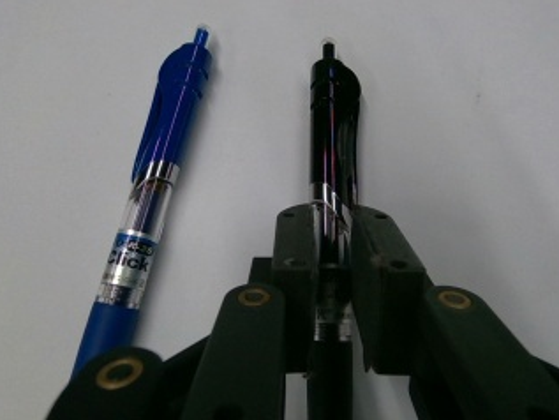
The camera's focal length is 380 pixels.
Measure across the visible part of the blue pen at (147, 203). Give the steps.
True size ≈ 1.0 cm
Edges: (130, 198), (165, 209)
Size in the image = √((165 - 130)² + (209 - 198)²) = 37 px
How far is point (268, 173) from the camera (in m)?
0.122
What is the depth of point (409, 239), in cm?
11.4
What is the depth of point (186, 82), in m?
0.124
